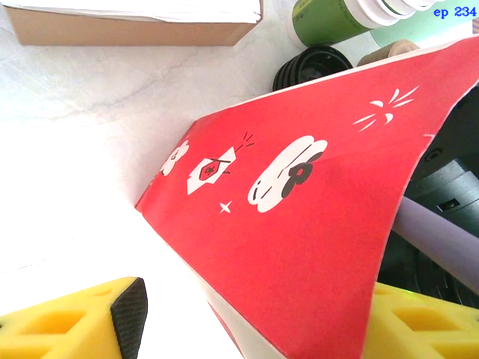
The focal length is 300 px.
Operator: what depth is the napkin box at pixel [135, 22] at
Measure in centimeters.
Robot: 23
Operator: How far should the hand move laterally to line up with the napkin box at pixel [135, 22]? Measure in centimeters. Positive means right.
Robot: -8
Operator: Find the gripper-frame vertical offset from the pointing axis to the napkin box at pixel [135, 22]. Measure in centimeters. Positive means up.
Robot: 8
